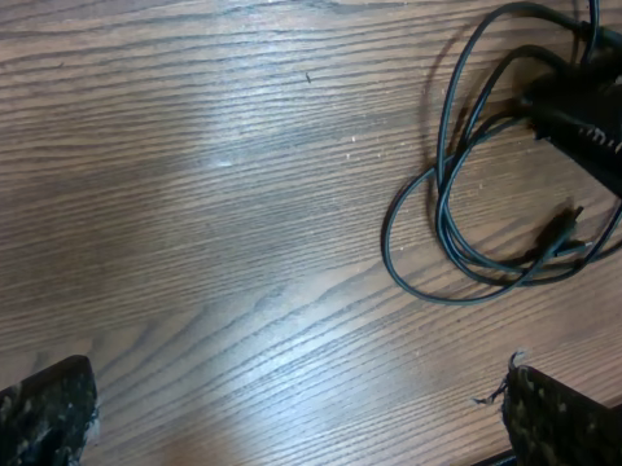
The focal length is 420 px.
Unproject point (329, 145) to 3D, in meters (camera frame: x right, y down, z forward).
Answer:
(0.011, -0.052, 0.252)

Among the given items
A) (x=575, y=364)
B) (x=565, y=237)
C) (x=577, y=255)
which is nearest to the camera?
(x=565, y=237)

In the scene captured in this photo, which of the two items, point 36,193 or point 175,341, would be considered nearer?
point 36,193

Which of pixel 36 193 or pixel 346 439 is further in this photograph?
pixel 346 439

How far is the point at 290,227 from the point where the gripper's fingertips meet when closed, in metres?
0.167

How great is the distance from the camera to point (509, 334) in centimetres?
32.7

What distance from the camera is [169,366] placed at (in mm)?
261

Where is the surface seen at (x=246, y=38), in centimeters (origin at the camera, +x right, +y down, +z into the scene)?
(-3.4, -10.4, 22.5)

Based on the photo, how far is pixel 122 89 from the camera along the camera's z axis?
0.215 m

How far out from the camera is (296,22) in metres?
0.229

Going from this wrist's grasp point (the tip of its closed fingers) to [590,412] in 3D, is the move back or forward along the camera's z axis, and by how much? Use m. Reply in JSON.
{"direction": "back", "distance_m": 0.025}

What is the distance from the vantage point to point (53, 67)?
0.672ft

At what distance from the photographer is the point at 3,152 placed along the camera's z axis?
20.8 cm

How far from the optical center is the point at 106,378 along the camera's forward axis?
25.2 cm

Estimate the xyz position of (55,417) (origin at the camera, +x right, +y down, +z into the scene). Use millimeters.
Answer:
(-49, 35, 79)

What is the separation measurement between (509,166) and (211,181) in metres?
0.199

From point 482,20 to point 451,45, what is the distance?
0.026 m

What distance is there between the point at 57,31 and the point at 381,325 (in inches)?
10.01

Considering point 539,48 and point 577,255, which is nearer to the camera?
point 539,48

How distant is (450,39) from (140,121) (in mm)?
187

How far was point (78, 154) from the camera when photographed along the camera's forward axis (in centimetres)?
21.7

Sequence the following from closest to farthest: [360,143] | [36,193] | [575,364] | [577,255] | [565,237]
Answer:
[36,193] → [360,143] → [565,237] → [577,255] → [575,364]

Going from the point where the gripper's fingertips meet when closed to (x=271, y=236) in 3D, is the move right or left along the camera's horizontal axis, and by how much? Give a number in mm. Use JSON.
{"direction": "left", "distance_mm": 22}

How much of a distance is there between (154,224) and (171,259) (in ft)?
0.074

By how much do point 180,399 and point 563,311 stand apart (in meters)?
0.296

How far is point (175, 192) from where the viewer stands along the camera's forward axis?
0.772 ft

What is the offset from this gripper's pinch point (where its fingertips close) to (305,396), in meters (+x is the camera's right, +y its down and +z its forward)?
(-0.002, 0.080, 0.197)
